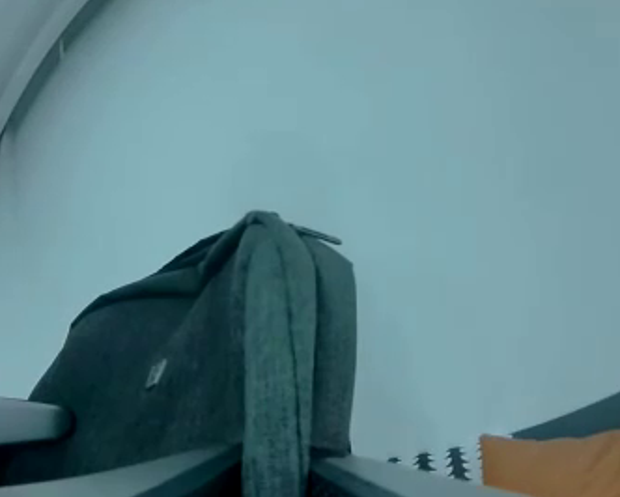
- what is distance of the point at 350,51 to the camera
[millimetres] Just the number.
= 635
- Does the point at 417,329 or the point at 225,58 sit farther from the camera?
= point at 225,58
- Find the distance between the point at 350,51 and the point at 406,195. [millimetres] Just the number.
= 379
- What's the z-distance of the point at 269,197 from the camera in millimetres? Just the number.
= 662
